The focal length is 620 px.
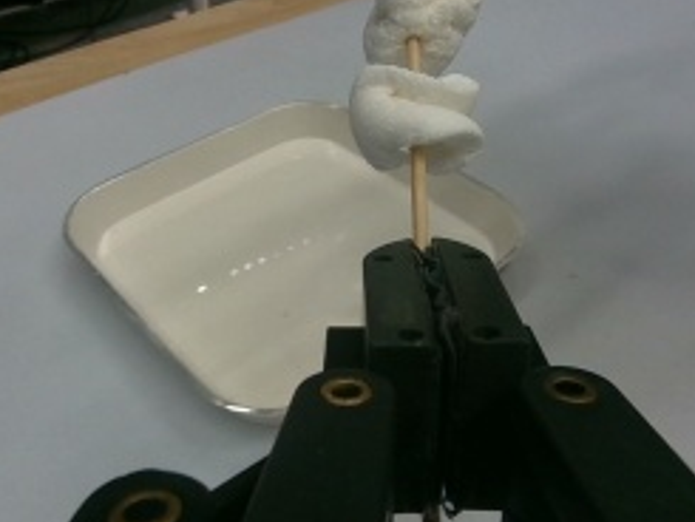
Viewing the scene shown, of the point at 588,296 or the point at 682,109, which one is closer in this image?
the point at 588,296

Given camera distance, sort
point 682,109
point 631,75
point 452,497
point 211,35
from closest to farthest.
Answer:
1. point 452,497
2. point 682,109
3. point 631,75
4. point 211,35

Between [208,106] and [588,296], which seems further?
[208,106]

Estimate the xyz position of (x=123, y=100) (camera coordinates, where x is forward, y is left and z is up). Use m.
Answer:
(0.363, 0.130, 0.093)

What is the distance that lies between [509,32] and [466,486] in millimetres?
407

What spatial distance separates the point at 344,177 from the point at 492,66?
15.1 cm

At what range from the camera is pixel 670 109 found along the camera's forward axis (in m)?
0.36

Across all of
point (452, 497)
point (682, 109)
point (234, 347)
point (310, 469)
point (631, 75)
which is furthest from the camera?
point (631, 75)

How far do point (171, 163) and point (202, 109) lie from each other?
0.08m

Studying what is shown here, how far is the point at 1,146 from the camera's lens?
331 mm

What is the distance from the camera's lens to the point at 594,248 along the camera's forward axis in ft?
0.89

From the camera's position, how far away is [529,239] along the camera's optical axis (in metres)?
0.28

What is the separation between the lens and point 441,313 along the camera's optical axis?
0.09 m

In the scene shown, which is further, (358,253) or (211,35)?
(211,35)

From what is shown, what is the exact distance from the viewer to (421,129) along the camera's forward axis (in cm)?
9.7

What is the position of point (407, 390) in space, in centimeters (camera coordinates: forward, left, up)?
(7.7, -0.8, -1.6)

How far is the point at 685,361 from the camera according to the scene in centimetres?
22.6

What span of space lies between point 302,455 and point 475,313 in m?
0.03

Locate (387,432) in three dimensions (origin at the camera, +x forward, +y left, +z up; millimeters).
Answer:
(65, -4, -18)

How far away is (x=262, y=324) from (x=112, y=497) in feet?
0.59

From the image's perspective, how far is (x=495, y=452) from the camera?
7.7 centimetres

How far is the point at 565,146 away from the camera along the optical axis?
329 millimetres

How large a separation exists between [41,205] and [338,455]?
277 mm
